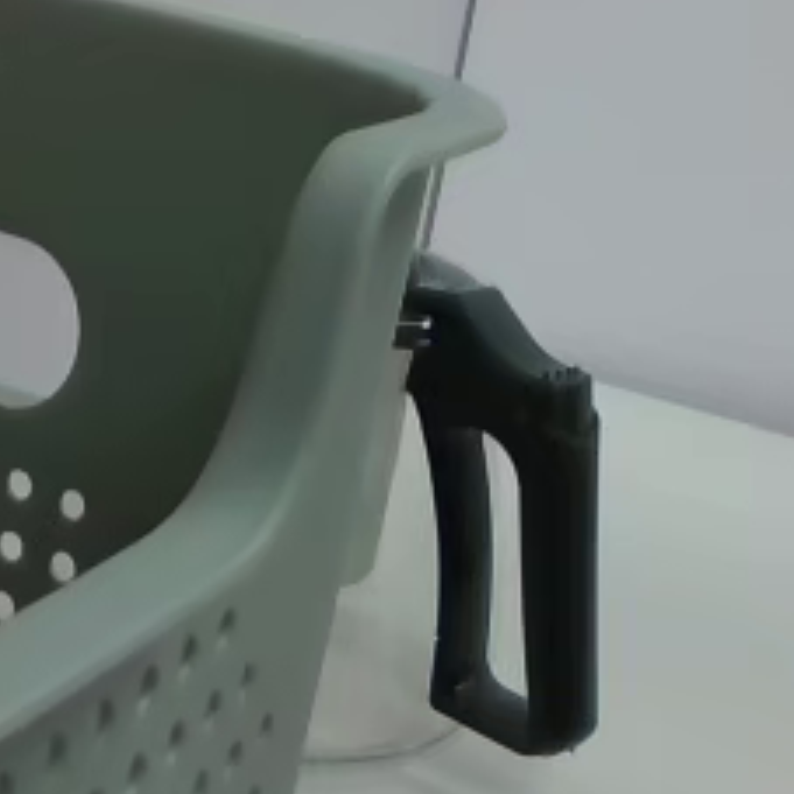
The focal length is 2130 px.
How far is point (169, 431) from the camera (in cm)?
31.4
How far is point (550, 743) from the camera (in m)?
0.489
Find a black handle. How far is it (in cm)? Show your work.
Location: (484, 376)
Edge pixels: (493, 293), (529, 753)
Span in the image = √((529 - 493)² + (753 - 293)²) = 461 px
True span ≈ 10.7 cm
Distance from the camera = focal length × true span / span in the image = 2130 × 10.7 / 461 = 49.4 cm
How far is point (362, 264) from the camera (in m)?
0.216
